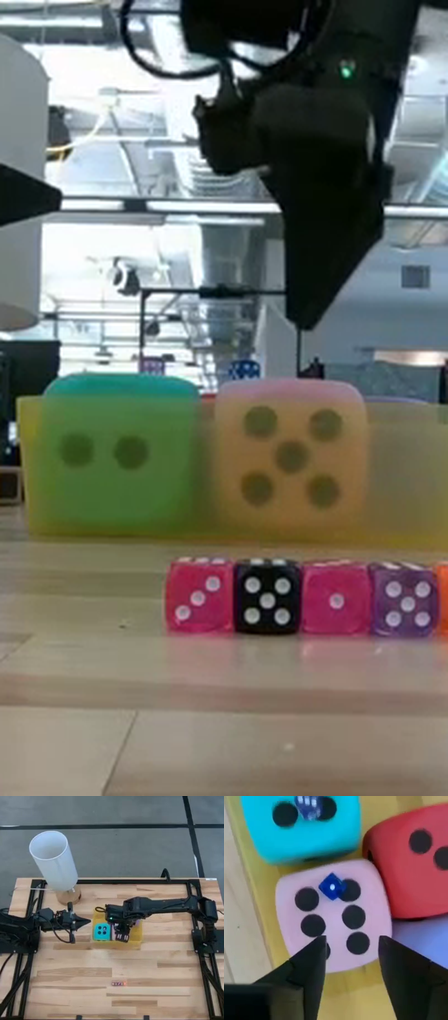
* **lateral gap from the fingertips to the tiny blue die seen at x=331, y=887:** left: 1.3 centimetres
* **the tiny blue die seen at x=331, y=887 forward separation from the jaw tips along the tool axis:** 3.2 centimetres
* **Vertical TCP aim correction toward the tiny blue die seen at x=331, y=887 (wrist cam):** up
